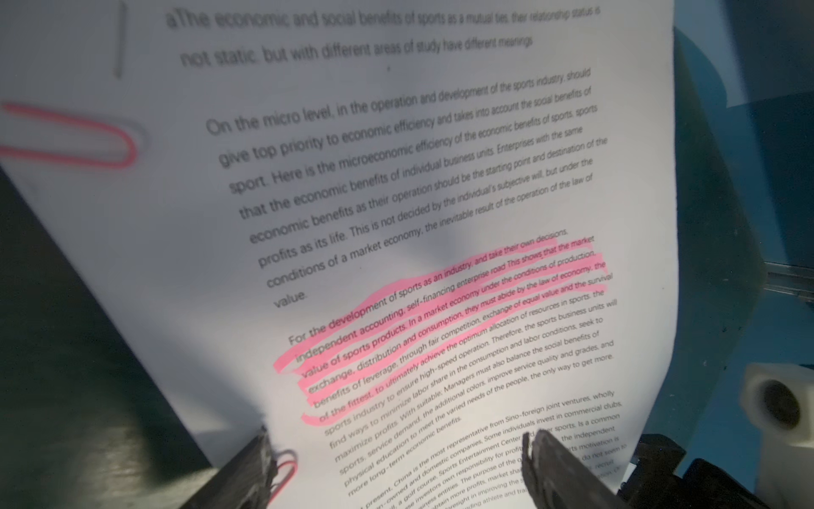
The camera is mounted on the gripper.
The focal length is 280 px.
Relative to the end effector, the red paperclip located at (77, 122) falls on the left.
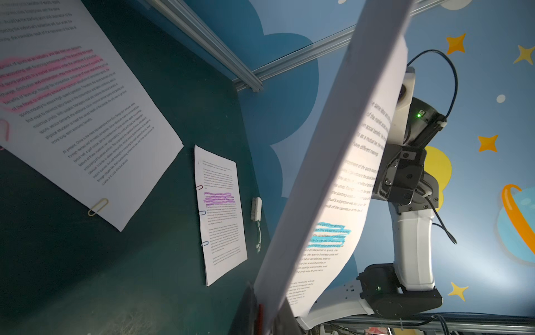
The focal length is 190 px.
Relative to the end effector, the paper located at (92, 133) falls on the left.
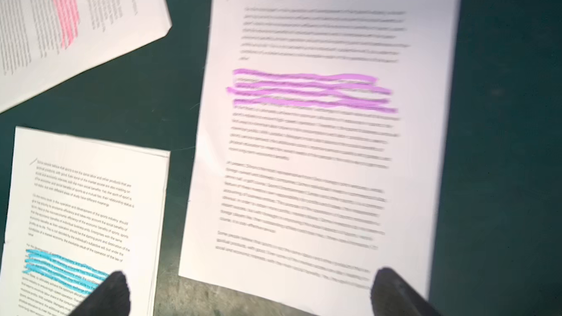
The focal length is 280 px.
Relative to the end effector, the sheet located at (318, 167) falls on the right.
